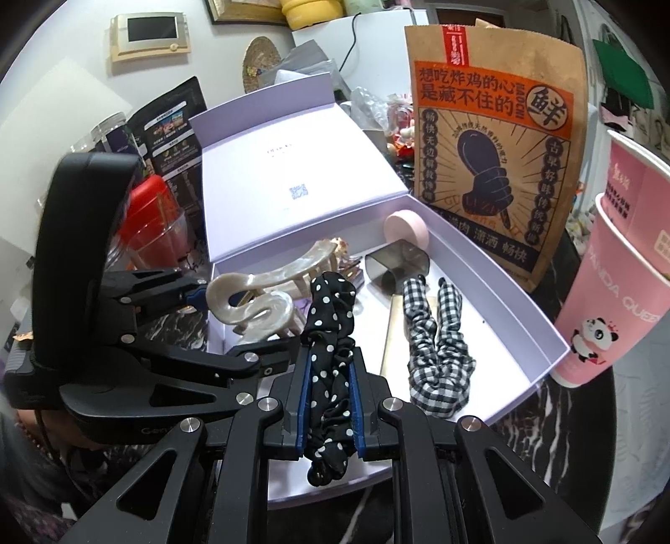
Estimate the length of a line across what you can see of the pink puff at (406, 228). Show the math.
Actual size ≈ 3.0 cm
Opposite edges: (404, 240), (411, 210)
Size in pixels = √((411 − 404)² + (240 − 210)²) = 31 px
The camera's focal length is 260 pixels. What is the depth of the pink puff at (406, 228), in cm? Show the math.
Distance = focal length × actual size / size in pixels = 260 × 3.0 / 31 = 25.2 cm
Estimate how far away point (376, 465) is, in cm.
13.6
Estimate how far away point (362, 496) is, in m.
0.125
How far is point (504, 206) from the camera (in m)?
0.175
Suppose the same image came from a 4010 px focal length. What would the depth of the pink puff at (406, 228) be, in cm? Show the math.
Distance = focal length × actual size / size in pixels = 4010 × 3.0 / 31 = 388.1 cm
